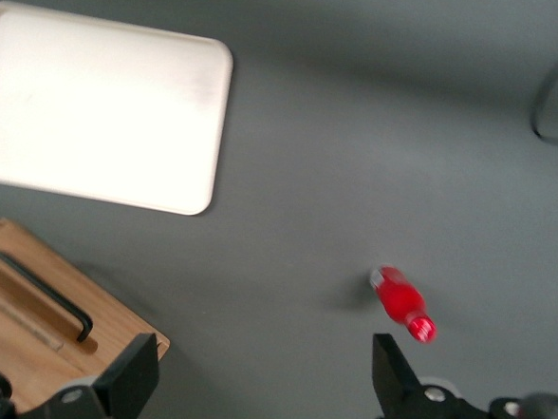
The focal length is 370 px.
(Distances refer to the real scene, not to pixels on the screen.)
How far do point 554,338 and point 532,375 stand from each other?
2.89 inches

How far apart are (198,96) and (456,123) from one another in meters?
0.399

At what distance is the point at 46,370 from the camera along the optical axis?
16.25 inches

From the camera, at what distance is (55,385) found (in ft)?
1.326

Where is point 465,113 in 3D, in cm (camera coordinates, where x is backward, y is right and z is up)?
(-55.5, 28.6, 14.7)

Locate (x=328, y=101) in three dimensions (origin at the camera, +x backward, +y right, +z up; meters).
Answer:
(-0.560, 0.076, 0.165)

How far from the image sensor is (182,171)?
580mm

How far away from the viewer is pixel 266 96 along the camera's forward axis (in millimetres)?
562

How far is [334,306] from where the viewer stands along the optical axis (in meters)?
0.601

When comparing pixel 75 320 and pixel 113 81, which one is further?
pixel 113 81

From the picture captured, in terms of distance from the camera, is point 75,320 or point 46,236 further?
point 46,236

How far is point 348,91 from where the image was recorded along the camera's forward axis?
21.92 inches

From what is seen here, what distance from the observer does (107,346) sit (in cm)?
50.7

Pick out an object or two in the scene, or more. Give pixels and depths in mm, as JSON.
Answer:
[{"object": "white tray", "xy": [99, 110], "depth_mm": 574}, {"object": "red bottle", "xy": [401, 303], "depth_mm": 454}]

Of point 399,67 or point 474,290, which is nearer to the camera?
point 399,67

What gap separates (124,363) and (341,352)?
1.811 feet

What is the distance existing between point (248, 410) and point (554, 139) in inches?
26.34

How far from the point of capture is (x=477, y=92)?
55.0 cm
